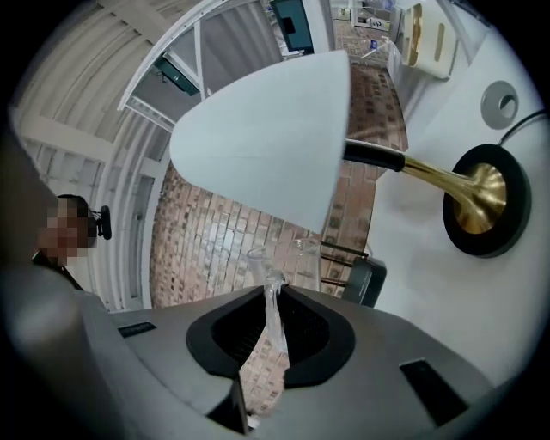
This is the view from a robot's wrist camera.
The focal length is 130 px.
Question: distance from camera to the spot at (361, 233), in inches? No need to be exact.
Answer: 22

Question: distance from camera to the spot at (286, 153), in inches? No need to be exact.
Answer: 3

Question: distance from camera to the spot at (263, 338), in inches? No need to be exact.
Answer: 26

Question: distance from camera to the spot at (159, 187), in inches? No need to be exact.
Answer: 47

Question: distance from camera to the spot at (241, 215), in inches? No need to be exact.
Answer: 31

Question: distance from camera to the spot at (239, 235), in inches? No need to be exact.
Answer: 30

